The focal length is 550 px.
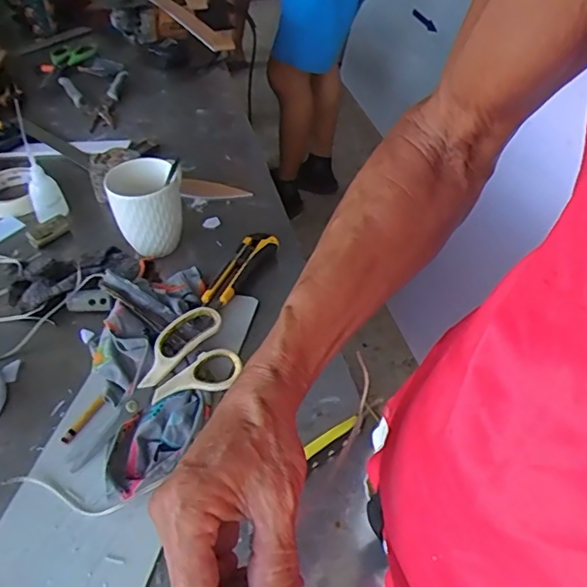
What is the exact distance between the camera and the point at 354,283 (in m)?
0.354

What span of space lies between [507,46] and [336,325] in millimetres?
184

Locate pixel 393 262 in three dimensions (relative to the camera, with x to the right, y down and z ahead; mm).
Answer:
(68, -21, 369)

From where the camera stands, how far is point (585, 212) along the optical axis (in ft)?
0.647

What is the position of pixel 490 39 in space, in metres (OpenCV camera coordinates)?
(0.108, -0.139, 0.297)

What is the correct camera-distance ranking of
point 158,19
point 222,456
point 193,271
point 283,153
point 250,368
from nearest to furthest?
point 222,456 < point 250,368 < point 193,271 < point 158,19 < point 283,153

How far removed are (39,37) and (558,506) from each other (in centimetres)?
131.4

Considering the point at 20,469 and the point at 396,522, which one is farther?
the point at 20,469

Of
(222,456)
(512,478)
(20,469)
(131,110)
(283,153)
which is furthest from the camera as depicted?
(283,153)

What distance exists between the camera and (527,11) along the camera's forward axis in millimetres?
273

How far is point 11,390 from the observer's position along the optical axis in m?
0.542

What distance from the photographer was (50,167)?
82.8cm

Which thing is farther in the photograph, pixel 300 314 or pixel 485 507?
pixel 300 314

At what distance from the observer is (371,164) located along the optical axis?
1.263 ft

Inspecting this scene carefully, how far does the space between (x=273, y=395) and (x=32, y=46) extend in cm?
112.9

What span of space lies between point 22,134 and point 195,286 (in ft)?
1.551

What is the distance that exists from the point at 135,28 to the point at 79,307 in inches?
31.88

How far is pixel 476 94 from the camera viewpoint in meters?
0.326

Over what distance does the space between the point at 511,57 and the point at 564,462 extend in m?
0.208

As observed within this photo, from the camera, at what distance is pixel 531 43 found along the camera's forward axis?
0.918 feet

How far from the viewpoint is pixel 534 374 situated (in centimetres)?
23.8

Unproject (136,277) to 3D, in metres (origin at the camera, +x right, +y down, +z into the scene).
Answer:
(-0.178, -0.018, 0.614)
